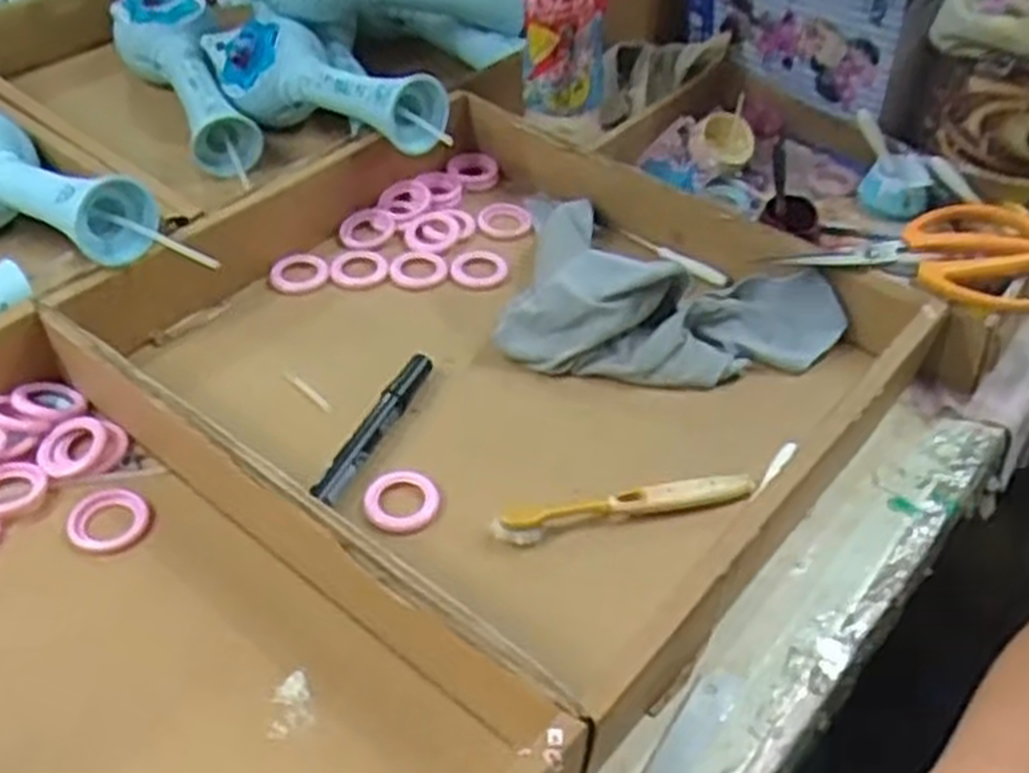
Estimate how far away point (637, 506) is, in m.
0.497
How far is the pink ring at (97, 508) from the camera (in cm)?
48.9
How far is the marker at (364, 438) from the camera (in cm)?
53.8
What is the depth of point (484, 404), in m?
0.542
